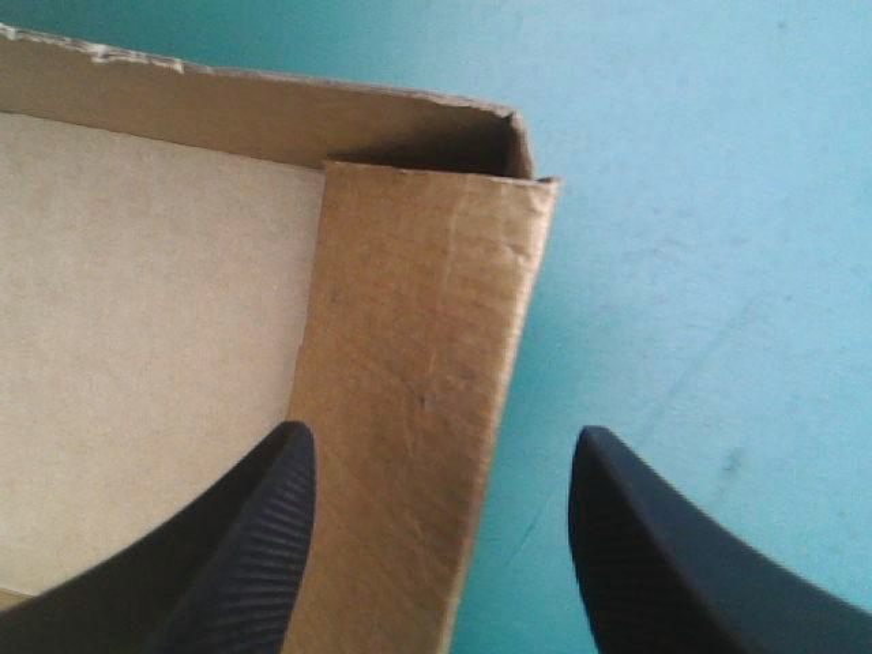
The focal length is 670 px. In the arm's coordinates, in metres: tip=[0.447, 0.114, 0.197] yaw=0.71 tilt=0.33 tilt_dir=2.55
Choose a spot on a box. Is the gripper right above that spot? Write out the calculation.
Box: pixel (232, 244)
Where the gripper would land: (466, 375)
Offset right in the image: about -0.081 m
Offset up in the image: about 0.043 m
Image right, in the arm's axes = (cos(yaw), sin(yaw)) = (cos(0.71), sin(0.71)) = (0.758, 0.652)
Image up, in the arm's axes = (-sin(yaw), cos(yaw)) = (-0.652, 0.758)
Move = offset right * image right + offset up * image up = -0.081 * (0.758, 0.652) + 0.043 * (-0.652, 0.758) = (-0.089, -0.020) m
Target = tip + move = (0.447, 0.114) + (-0.089, -0.020) = (0.358, 0.094) m
Distance to move = sqrt((-0.089)^2 + (-0.020)^2) = 0.091 m
Lined up (within 0.02 m)? 0.091 >= 0.02, so no
